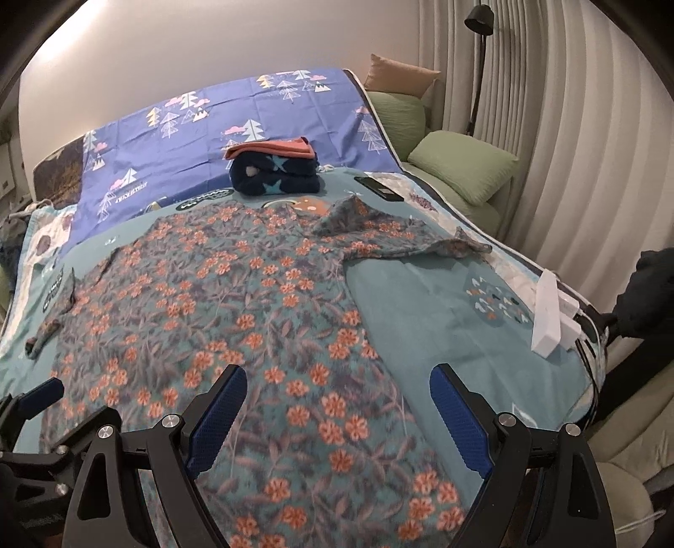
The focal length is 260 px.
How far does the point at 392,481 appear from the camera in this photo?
5.74 inches

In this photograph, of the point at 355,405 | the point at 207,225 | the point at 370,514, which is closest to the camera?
the point at 370,514

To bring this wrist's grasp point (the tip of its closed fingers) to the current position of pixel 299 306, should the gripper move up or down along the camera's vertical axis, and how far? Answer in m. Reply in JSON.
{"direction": "up", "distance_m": 0.026}

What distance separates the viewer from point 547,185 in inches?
29.21

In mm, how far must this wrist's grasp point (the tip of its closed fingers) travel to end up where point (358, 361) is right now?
86

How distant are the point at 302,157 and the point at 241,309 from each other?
1.237 ft

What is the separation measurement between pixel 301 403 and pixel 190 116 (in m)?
1.316

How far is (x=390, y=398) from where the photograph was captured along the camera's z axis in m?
0.189

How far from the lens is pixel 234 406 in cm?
9.4

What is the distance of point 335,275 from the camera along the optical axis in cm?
29.1

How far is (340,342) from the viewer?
0.227 m

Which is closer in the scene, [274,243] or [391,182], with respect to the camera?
[274,243]

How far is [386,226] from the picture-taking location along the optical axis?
0.431 m

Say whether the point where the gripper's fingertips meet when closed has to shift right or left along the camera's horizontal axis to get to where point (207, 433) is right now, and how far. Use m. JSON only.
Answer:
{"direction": "left", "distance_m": 0.044}

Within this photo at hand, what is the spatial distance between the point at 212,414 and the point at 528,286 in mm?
551

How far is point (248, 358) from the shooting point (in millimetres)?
215

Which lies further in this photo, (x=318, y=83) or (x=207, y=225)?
(x=318, y=83)

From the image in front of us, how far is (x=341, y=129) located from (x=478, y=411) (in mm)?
1180

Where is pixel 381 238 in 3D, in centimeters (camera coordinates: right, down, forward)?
(6.6, -8.8, 38.8)

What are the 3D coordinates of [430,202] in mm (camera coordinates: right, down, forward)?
(280, -284, 719)

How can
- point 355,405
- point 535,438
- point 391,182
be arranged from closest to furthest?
1. point 535,438
2. point 355,405
3. point 391,182

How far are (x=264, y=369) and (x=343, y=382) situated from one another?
0.067m

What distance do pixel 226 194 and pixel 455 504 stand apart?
0.654m

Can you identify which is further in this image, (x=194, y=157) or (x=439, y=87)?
(x=439, y=87)

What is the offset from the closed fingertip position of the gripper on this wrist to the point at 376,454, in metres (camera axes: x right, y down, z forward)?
(0.026, 0.077, 0.031)

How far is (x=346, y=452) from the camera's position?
161 mm

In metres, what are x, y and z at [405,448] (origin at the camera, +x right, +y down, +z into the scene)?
(0.049, 0.112, 0.162)
